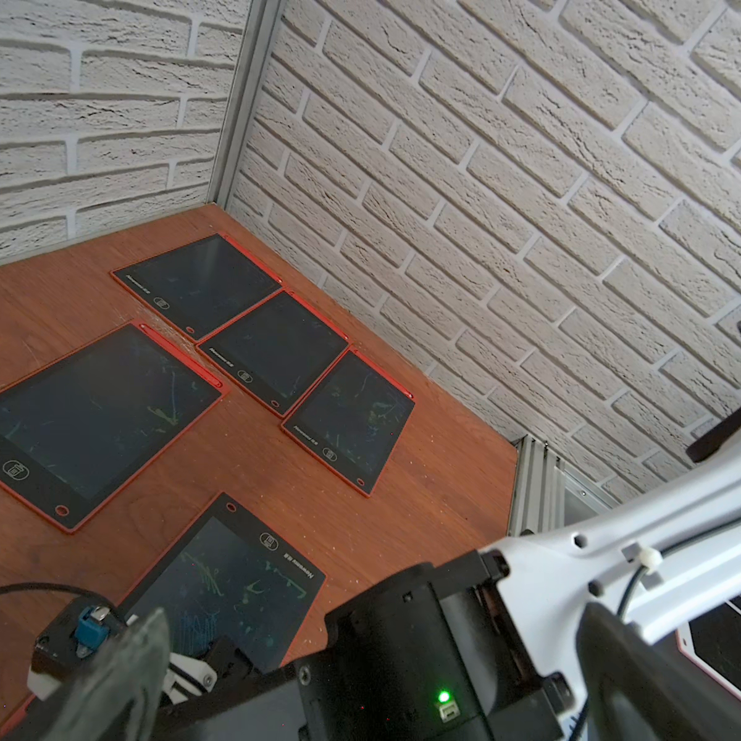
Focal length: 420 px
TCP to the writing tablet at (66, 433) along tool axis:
27.3cm.
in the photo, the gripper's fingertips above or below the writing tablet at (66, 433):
Below.
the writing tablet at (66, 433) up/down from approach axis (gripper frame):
Down: 13.3cm.
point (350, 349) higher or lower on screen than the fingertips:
Higher.
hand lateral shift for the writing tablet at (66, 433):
Left: 29.7cm.
